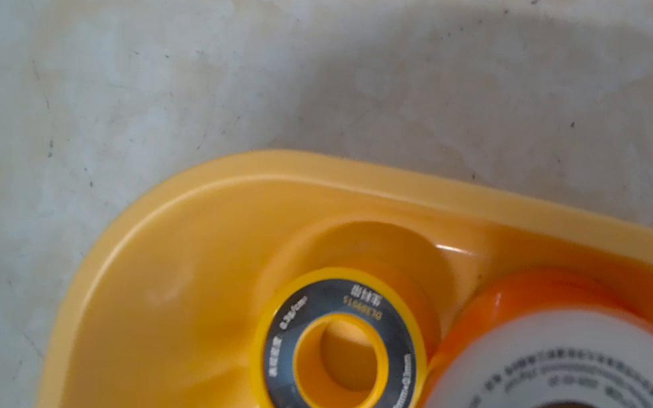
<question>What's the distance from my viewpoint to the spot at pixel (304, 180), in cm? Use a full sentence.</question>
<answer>The spot at pixel (304, 180) is at a depth of 9 centimetres.</answer>
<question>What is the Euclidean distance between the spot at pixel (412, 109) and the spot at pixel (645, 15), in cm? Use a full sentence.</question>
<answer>The 3D distance between the spot at pixel (412, 109) and the spot at pixel (645, 15) comes to 8 centimetres.</answer>
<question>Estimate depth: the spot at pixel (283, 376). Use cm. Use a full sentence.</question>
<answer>In this image, the depth of the spot at pixel (283, 376) is roughly 14 centimetres.</answer>
